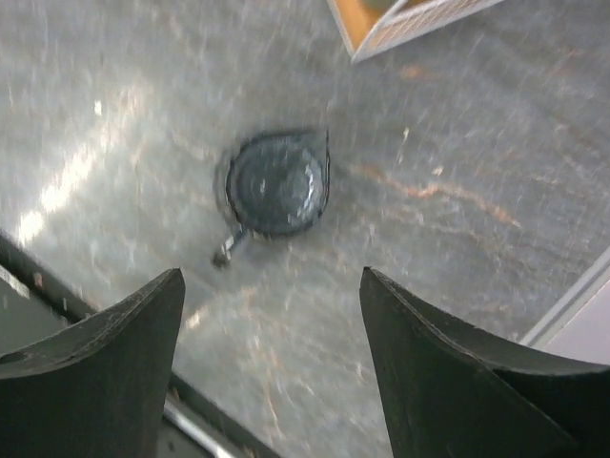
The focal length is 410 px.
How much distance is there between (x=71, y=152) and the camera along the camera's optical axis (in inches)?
14.41

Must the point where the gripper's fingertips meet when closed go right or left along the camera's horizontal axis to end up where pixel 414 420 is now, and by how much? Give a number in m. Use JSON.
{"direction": "right", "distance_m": 0.037}

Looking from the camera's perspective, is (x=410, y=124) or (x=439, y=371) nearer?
(x=439, y=371)

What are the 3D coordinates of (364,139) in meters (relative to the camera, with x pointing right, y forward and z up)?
(0.055, 0.392, 0.084)

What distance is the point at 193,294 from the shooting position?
39.3cm

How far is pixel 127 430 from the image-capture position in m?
0.09

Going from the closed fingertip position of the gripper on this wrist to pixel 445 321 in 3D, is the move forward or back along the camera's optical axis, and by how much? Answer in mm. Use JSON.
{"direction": "back", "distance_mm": 52}

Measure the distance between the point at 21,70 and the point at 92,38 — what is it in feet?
0.23

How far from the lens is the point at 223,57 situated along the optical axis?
371 mm

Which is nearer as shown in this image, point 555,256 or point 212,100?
point 212,100

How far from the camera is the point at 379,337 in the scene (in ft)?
0.41

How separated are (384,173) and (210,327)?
8.89 inches

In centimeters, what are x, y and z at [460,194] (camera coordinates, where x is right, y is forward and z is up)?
(15.0, 40.8, 3.4)

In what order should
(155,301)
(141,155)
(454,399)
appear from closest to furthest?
(454,399)
(155,301)
(141,155)

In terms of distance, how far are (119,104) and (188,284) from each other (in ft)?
0.59

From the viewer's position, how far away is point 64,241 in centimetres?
37.4

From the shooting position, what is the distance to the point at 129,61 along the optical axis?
1.189 ft

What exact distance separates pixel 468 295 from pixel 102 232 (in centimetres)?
36.3

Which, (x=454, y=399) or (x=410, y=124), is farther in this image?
(x=410, y=124)

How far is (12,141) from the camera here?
0.36m

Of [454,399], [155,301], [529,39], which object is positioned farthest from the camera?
[529,39]

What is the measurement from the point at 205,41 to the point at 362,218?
0.22m

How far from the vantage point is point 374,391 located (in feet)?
1.39

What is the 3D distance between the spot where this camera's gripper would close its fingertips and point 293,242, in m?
0.25

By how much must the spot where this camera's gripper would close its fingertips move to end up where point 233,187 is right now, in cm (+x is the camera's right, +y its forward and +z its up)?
(-4.1, 15.0, 4.8)

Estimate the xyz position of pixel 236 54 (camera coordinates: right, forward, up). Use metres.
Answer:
(-0.063, 0.372, 0.159)

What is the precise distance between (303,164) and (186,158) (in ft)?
0.45
